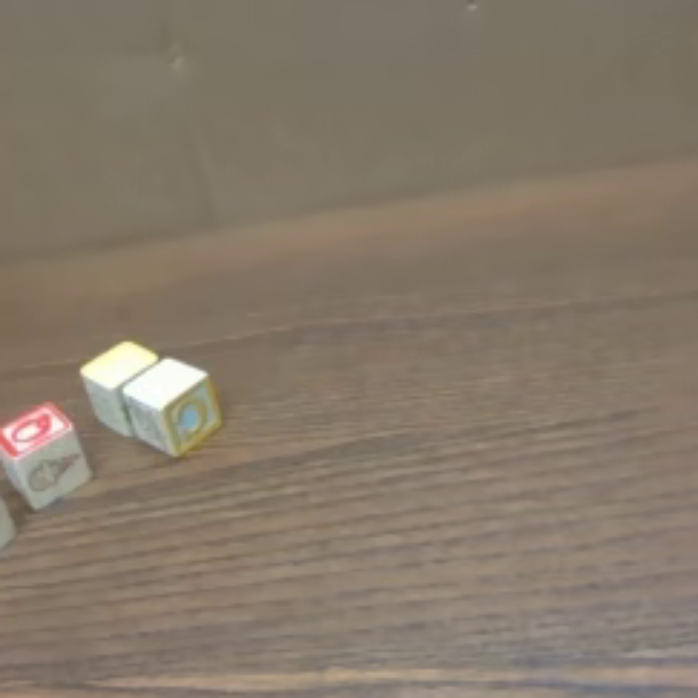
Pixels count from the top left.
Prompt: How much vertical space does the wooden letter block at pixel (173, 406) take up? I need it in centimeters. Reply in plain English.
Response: It stands 3.1cm high.

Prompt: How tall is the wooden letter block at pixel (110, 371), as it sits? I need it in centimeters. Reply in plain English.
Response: It stands 3.2cm high.

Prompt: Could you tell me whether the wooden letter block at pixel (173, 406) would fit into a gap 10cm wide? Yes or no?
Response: yes

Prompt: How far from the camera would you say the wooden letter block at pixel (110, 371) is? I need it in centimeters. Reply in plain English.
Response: Somewhere near 44.9cm.

